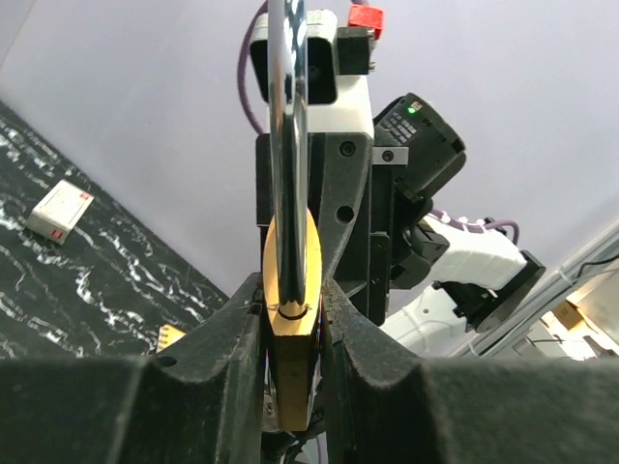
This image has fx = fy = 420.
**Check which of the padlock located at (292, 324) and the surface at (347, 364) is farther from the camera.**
the padlock located at (292, 324)

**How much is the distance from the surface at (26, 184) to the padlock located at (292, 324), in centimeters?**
70.9 cm

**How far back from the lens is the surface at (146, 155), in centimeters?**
79.1 cm

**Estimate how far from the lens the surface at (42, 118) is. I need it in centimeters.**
79.6 cm

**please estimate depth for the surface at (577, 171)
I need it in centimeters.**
70.8 cm

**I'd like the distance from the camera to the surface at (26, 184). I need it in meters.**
0.647 m

